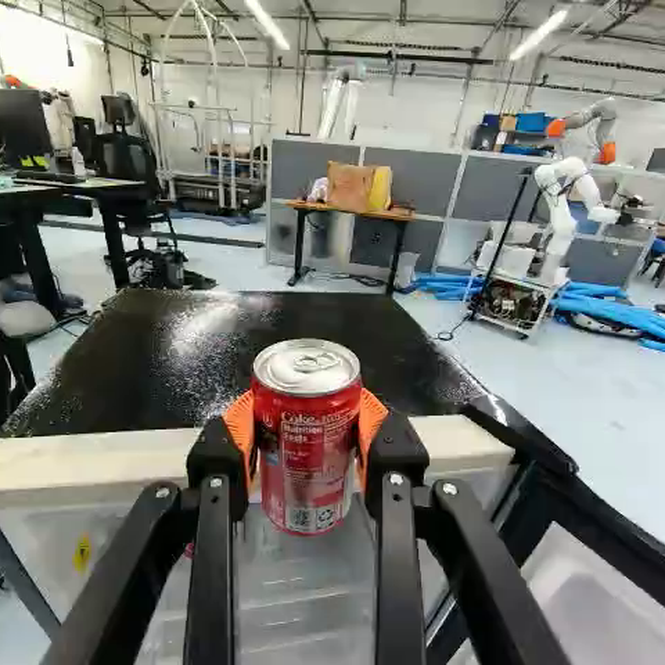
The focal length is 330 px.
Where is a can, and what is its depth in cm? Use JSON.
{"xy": [308, 380], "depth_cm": 15.8}
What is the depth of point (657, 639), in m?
0.211
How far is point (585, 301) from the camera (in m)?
2.770
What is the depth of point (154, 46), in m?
6.236
